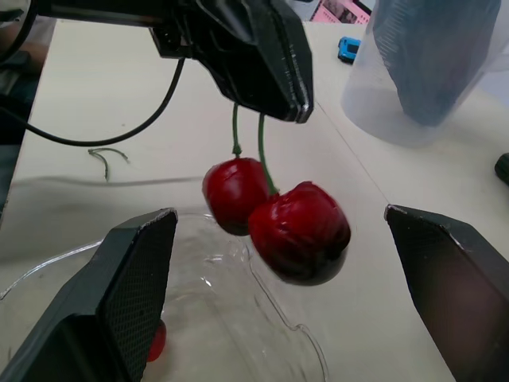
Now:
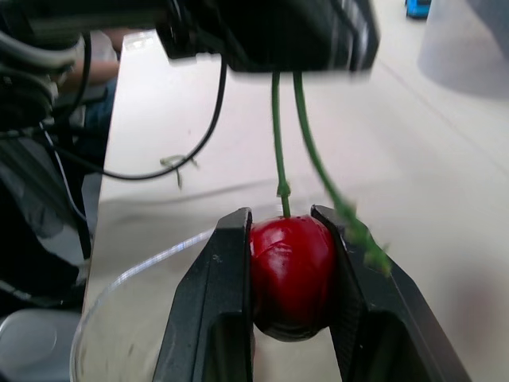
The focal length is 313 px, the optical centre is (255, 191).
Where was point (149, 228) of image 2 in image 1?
[72, 216]
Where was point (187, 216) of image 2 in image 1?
[114, 208]
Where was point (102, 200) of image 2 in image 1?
[16, 181]
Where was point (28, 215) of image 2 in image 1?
out of view
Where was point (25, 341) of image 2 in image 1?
out of view
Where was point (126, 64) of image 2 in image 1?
[59, 38]
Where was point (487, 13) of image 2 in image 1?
[395, 75]
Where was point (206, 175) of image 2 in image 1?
[138, 170]
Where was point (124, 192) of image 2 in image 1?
[45, 176]
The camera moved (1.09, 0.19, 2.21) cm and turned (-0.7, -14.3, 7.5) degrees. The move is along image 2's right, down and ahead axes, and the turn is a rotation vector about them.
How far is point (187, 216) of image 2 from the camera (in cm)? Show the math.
Match in image 1: (114, 208)
Lens distortion: small
Corrected for the turn = (114, 208) rotated by (0.7, 14.3, -7.5) degrees = (203, 215)
Shift in x = 203 − 187 = 16 px
Pixels from centre = 203 − 255 = -52 px
Depth = (focal length × move right − pixels from centre × move ahead) ÷ shift = (313 × 1.09 − (-52) × 2.21) ÷ 16 = (341.17 − (-114.92)) ÷ 16 = 456.09 ÷ 16 = 28.5 cm
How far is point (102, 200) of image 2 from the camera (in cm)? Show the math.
Match in image 1: (16, 181)
Lens distortion: small
Corrected for the turn = (16, 181) rotated by (0.7, 14.3, -7.5) degrees = (122, 201)
Shift in x = 122 − 102 = 20 px
Pixels from centre = 122 − 255 = -133 px
Depth = (focal length × move right − pixels from centre × move ahead) ÷ shift = (313 × 1.09 − (-133) × 2.21) ÷ 20 = (341.17 − (-293.93)) ÷ 20 = 635.1 ÷ 20 = 31.8 cm
